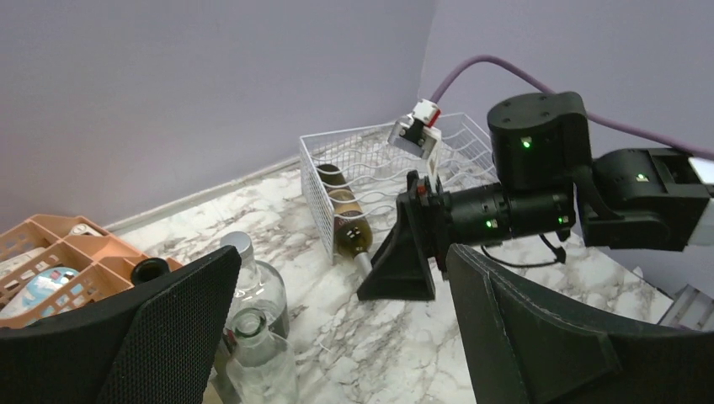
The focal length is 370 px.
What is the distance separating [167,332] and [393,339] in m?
0.52

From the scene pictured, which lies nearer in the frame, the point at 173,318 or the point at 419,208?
the point at 173,318

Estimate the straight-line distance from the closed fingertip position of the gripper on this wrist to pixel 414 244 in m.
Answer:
0.18

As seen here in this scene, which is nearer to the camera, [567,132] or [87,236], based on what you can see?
[567,132]

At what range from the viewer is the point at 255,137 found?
787 mm

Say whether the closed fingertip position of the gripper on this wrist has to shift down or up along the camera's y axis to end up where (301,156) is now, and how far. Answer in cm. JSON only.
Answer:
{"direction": "up", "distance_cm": 11.5}

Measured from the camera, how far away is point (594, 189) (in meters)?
0.28

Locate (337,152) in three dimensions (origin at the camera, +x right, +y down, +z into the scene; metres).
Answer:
(-0.057, -0.134, 0.909)

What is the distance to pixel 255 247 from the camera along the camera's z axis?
68.2 cm

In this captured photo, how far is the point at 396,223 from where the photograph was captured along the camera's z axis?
31.7 centimetres

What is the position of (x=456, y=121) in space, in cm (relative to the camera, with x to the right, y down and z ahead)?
(25.7, -22.6, 97.1)

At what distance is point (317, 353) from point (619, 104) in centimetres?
68.1

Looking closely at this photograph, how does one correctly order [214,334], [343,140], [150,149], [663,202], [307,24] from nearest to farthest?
[214,334] < [663,202] < [150,149] < [307,24] < [343,140]

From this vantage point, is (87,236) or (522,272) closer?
(87,236)

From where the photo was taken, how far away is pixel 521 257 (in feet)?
2.34

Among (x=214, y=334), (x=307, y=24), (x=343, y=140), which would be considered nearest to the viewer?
(x=214, y=334)

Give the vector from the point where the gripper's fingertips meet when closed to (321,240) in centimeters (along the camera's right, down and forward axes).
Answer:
(-6.8, 4.7, 55.7)

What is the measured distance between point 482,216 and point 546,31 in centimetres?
57.9

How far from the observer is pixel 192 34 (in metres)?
0.59

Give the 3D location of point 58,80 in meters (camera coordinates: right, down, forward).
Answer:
(-0.432, -0.181, 0.516)

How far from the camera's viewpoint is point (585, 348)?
61 millimetres

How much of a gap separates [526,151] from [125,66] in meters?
0.59

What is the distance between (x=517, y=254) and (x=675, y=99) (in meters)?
0.36

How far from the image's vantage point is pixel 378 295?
0.35 meters

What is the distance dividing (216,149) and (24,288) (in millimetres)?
376

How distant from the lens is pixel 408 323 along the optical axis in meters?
0.60

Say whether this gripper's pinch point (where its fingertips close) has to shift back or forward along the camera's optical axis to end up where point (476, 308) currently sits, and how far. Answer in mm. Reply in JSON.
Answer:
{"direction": "back", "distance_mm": 34}
